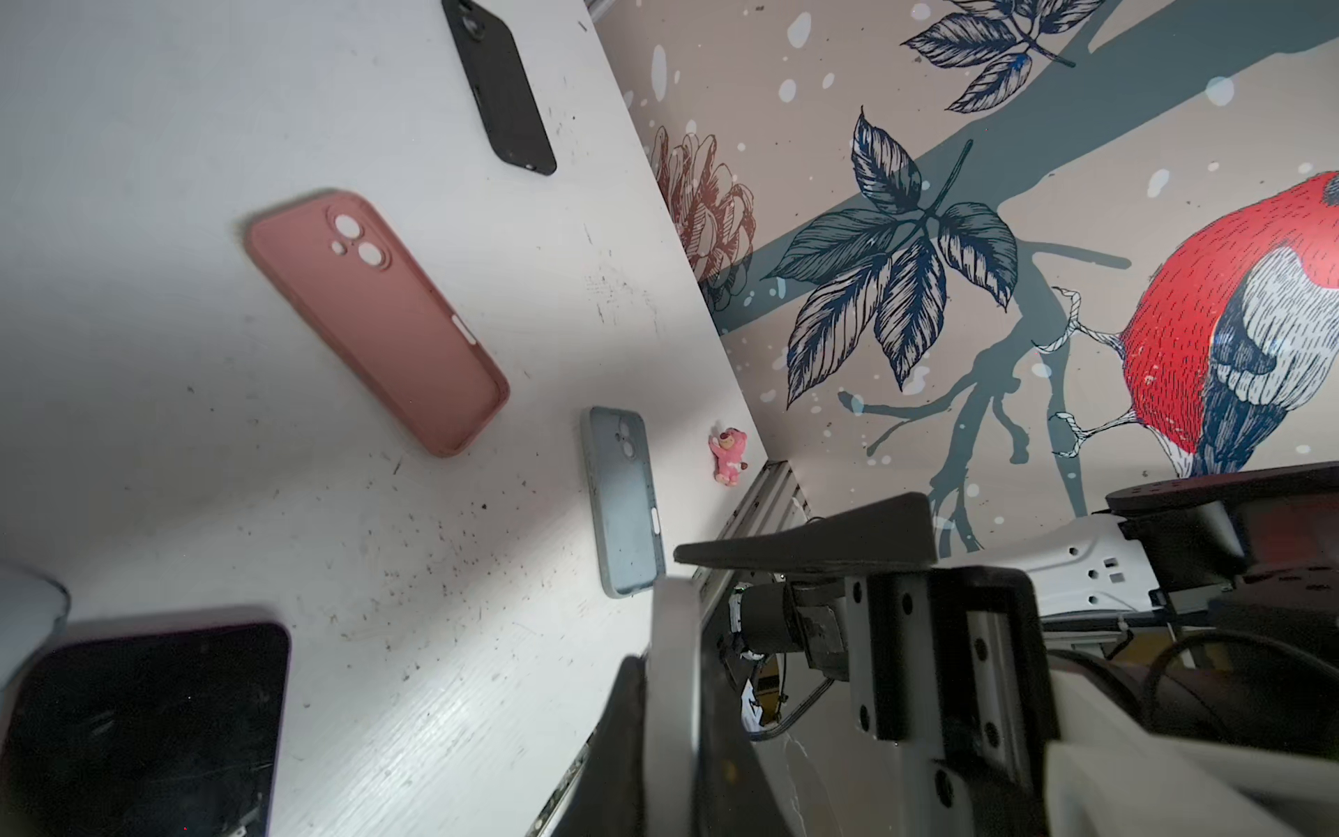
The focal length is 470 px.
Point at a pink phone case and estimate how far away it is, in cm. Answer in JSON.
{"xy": [374, 306], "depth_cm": 28.2}
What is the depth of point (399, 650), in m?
0.24
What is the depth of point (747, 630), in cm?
46.9
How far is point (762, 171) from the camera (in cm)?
65.3
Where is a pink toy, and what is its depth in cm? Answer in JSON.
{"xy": [727, 448], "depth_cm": 55.9}
